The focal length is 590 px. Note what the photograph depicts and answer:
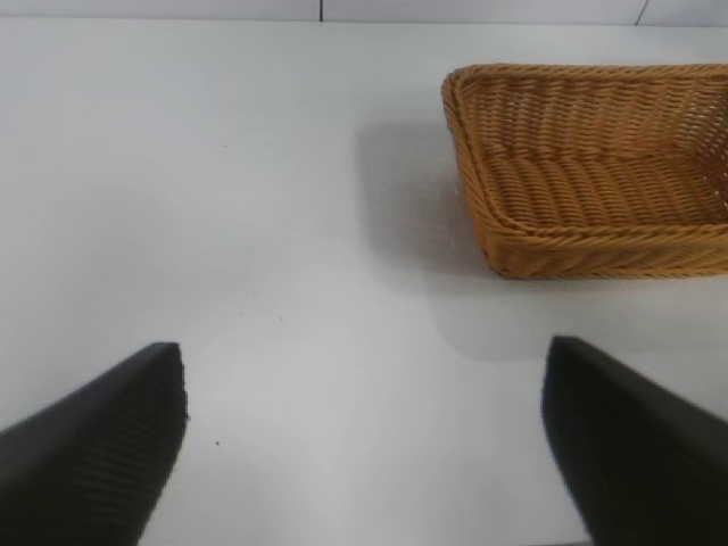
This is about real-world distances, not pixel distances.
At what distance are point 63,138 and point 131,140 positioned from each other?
58mm

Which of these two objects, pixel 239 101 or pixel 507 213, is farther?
pixel 239 101

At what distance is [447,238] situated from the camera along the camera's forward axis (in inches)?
19.19

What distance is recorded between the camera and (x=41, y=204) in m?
0.476

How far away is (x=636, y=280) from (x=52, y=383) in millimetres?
432

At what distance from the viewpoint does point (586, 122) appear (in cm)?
52.0

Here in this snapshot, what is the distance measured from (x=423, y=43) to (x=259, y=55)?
0.182 meters

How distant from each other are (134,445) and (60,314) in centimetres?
36.3

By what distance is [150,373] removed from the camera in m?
0.106

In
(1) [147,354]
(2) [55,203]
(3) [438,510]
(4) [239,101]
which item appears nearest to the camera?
(1) [147,354]

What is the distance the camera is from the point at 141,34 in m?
0.628

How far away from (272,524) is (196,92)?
1.345 ft

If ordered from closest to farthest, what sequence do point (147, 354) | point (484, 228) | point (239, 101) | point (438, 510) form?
point (147, 354), point (438, 510), point (484, 228), point (239, 101)

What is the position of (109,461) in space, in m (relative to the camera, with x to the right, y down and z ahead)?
(-0.040, 0.032, 0.092)

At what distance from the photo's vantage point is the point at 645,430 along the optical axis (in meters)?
0.086

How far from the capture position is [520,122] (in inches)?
20.19

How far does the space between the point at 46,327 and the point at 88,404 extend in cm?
36.6

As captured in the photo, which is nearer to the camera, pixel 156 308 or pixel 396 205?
pixel 156 308

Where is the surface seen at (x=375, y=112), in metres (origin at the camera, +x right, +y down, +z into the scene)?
(0.005, -0.144, 0.581)

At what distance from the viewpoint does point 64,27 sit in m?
0.623

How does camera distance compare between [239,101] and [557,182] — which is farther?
[239,101]

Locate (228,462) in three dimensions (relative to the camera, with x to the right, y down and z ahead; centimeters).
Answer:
(-8.8, 12.6, 36.2)

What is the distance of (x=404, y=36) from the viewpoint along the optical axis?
2.182ft
